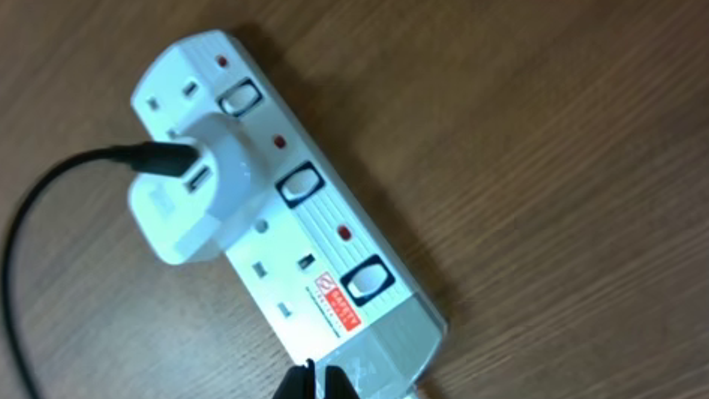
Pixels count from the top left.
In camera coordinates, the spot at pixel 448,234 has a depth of 22 centimeters.
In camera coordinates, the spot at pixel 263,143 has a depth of 23 centimeters.
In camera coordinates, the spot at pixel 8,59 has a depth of 33 centimeters.
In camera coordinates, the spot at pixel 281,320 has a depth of 23 centimeters.
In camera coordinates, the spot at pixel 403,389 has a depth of 21 centimeters.
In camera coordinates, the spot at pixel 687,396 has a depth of 19 centimeters.
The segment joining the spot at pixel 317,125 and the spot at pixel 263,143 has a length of 3 centimeters.
